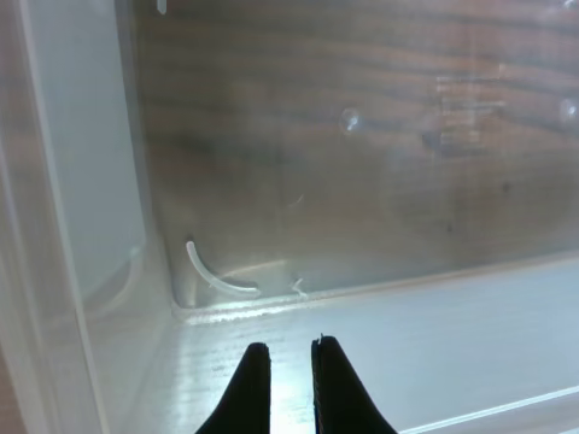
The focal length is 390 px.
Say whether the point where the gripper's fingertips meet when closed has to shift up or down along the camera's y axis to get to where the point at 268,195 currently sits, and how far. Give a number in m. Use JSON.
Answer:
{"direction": "up", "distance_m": 0.043}

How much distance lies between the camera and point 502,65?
18.8 cm

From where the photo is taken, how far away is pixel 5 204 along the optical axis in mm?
151

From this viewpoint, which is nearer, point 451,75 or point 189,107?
point 189,107

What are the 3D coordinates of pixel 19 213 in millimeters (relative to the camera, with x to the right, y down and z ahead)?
(-102, -1, 152)

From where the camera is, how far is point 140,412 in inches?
6.72

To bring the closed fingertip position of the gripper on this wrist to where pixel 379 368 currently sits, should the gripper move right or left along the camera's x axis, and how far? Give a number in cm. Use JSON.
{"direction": "right", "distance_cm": 4.1}

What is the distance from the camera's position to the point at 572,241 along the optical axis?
0.212 metres

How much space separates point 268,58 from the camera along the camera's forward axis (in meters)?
0.165

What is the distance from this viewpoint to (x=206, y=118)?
163mm

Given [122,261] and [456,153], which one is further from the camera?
[456,153]

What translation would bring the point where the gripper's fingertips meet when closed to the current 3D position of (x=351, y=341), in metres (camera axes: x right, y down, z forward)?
(0.026, 0.026, 0.093)

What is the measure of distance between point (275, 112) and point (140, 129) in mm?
55

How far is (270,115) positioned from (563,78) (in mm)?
156

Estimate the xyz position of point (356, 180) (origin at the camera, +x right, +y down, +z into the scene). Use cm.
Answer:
(3.1, -1.7, 18.1)

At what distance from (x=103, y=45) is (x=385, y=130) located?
12.1 cm

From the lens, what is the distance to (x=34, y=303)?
0.158 meters

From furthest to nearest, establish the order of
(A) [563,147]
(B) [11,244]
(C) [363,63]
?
(A) [563,147] → (C) [363,63] → (B) [11,244]

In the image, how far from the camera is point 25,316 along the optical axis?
0.158 meters

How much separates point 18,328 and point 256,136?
122 mm

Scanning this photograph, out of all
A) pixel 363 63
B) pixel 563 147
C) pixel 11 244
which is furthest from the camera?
pixel 563 147

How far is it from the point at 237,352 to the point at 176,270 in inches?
1.83

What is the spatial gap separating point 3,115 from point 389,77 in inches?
6.10

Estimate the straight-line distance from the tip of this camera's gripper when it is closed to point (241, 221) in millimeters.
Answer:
85

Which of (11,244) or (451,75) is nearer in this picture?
(11,244)

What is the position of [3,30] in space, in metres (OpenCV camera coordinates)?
(-0.100, -0.065, 0.141)

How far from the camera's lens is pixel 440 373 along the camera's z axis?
20.1 centimetres
